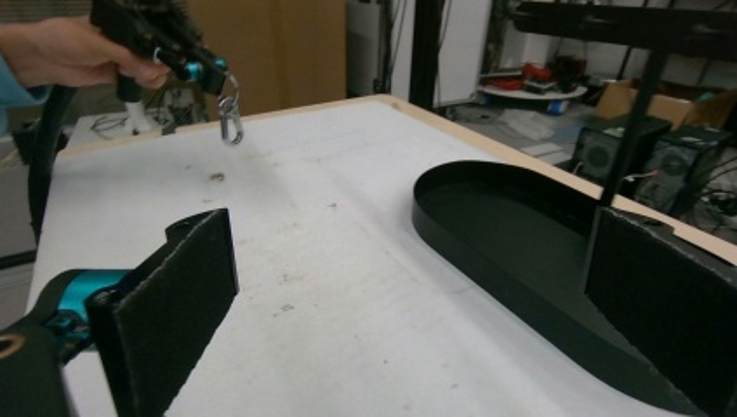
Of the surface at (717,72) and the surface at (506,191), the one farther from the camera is the surface at (717,72).
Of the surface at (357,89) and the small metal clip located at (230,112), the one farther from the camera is the surface at (357,89).
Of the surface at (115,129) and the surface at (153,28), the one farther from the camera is the surface at (115,129).
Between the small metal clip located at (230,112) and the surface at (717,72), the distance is 3.1m.
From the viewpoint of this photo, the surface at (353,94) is 2.7m away.
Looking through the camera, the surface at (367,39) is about 2.3m away.
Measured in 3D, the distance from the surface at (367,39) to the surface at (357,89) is 0.4m.
